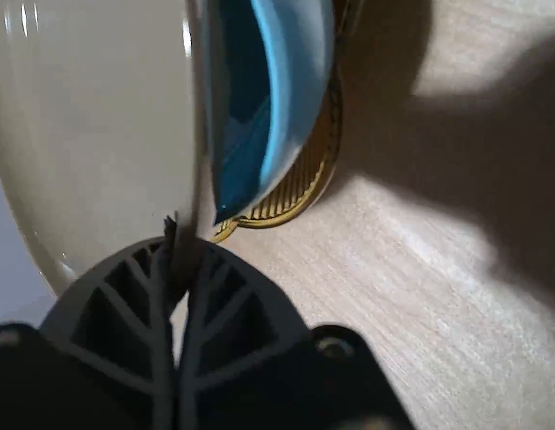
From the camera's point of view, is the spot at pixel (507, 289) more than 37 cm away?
no
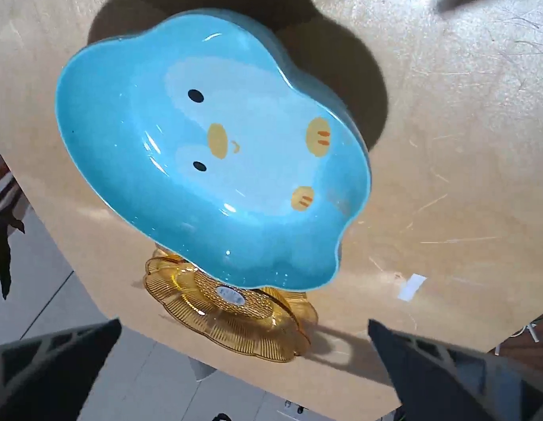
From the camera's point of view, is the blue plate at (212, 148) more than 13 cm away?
yes
